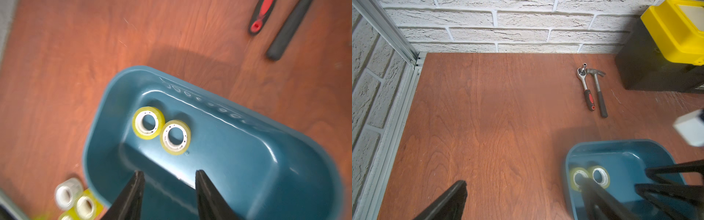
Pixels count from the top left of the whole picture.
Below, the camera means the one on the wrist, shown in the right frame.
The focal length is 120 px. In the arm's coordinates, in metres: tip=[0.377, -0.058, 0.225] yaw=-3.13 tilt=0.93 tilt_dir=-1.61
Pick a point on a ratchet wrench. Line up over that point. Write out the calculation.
Ratchet wrench: pixel (585, 88)
Where the gripper would land: (519, 179)
Offset right in the image ≈ 0.208 m
Offset up in the image ≈ 0.243 m
Image right, in the arm's axes = (cos(yaw), sin(yaw)) = (cos(-3.13), sin(-3.13)) = (-1.000, -0.012)
Image up, in the arm's axes = (-sin(yaw), cos(yaw)) = (0.012, -1.000)
Move = offset right × image right + offset up × image up = 0.208 × (-1.000, -0.012) + 0.243 × (0.012, -1.000) = (-0.205, -0.245) m
Target = tip + move = (0.377, -0.058) + (-0.205, -0.245) = (0.172, -0.303) m
Length of the move = √((-0.205)² + (-0.245)²) = 0.319 m
Lined up to begin with (within 0.02 m)? 0.319 ≥ 0.02, so no
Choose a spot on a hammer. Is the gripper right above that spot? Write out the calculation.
Hammer: pixel (599, 95)
Where the gripper would land: (519, 179)
Offset right in the image ≈ 0.249 m
Offset up in the image ≈ 0.221 m
Image right, in the arm's axes = (cos(yaw), sin(yaw)) = (cos(-3.13), sin(-3.13)) = (-1.000, -0.012)
Image up, in the arm's axes = (-sin(yaw), cos(yaw)) = (0.012, -1.000)
Move = offset right × image right + offset up × image up = 0.249 × (-1.000, -0.012) + 0.221 × (0.012, -1.000) = (-0.246, -0.224) m
Target = tip + move = (0.377, -0.058) + (-0.246, -0.224) = (0.131, -0.282) m
Length of the move = √((-0.246)² + (-0.224)²) = 0.333 m
Lined up (within 0.02 m)? 0.333 ≥ 0.02, so no
